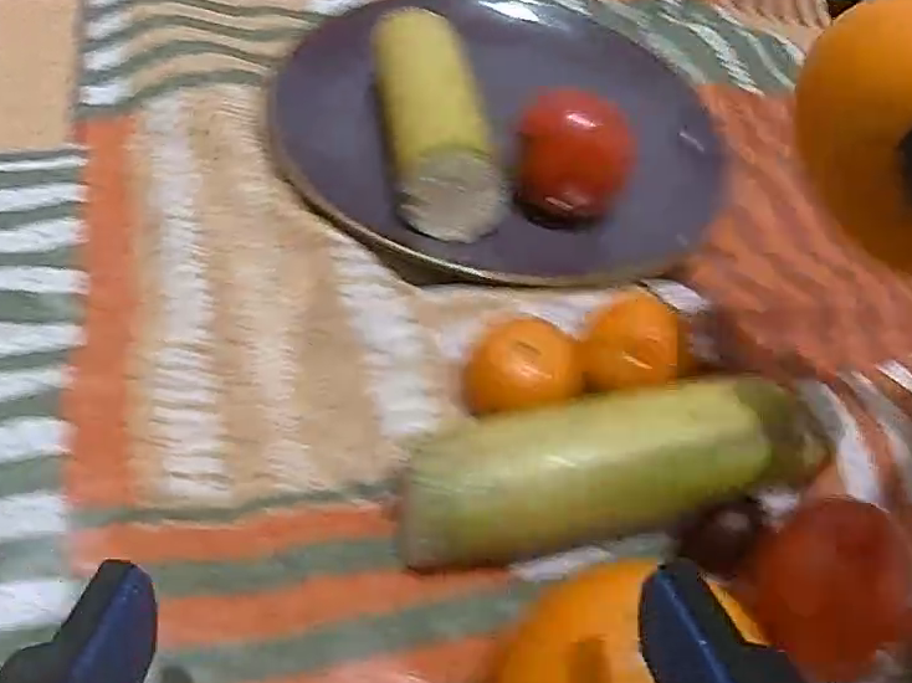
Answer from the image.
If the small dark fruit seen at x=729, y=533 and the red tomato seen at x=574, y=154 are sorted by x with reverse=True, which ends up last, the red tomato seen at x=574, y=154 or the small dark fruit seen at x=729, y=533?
The red tomato.
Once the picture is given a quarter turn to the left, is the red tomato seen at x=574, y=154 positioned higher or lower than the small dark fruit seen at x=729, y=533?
Lower.
